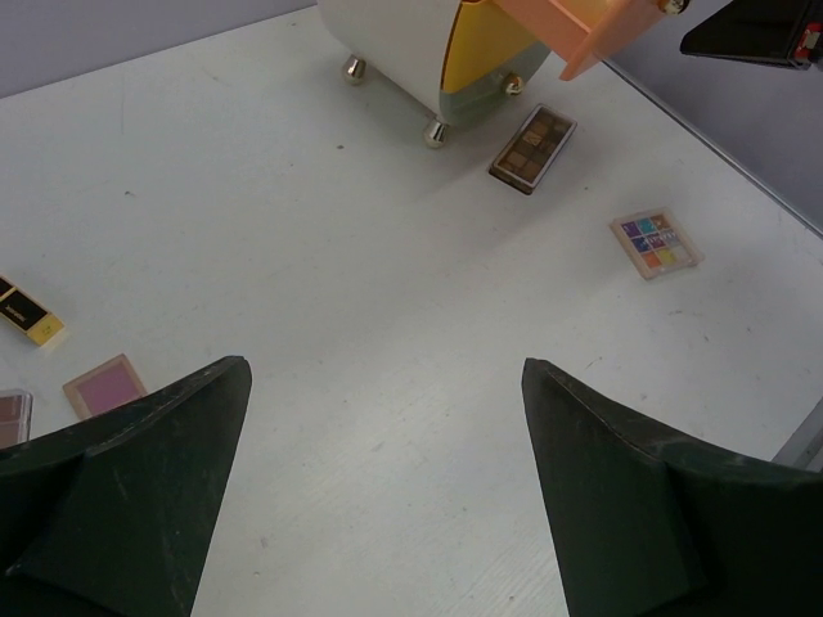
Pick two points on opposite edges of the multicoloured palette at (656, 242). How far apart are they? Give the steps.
Physical size ~ 7.0 cm
Endpoints: (639, 214), (674, 269)
Size in pixels = sqrt((674 - 639)**2 + (269 - 214)**2) = 65 px
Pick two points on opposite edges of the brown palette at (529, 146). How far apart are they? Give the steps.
Physical size ~ 5.0 cm
Endpoints: (515, 136), (552, 161)
Size in pixels = sqrt((552 - 515)**2 + (161 - 136)**2) = 45 px
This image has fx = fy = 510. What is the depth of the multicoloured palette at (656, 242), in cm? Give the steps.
Distance = focal length * physical size / size in pixels = 510 * 7.0 / 65 = 54.9 cm
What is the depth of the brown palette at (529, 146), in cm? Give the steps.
Distance = focal length * physical size / size in pixels = 510 * 5.0 / 45 = 56.7 cm
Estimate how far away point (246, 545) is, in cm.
34.2
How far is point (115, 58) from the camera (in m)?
0.533
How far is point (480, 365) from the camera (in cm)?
43.0
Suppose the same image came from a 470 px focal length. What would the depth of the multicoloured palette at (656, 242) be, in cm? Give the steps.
Distance = focal length * physical size / size in pixels = 470 * 7.0 / 65 = 50.6 cm
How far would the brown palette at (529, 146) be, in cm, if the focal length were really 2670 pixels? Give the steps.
Distance = focal length * physical size / size in pixels = 2670 * 5.0 / 45 = 296.7 cm
